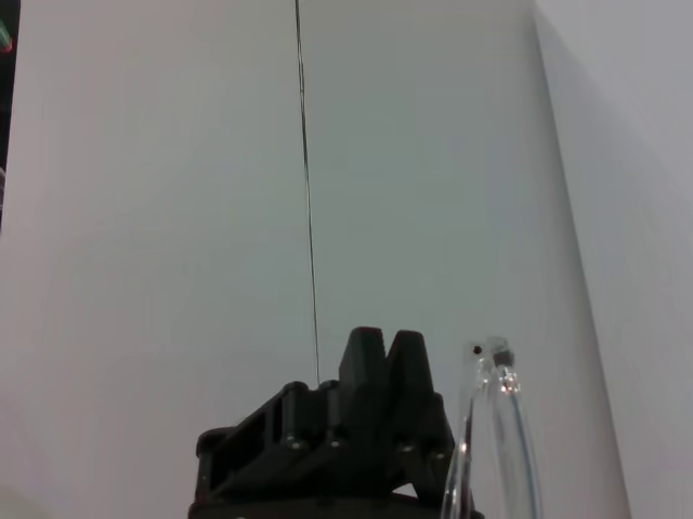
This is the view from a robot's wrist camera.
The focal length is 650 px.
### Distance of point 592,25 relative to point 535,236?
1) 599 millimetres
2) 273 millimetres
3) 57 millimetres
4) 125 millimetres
2

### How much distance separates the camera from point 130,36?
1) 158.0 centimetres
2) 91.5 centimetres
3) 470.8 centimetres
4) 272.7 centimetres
2

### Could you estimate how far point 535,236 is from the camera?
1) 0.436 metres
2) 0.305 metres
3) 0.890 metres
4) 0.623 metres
3

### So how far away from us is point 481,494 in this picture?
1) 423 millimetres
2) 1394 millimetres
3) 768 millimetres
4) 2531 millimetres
3

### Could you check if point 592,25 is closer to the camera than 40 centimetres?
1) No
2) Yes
1

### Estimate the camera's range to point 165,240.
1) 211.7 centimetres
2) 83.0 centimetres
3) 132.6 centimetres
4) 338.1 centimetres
2

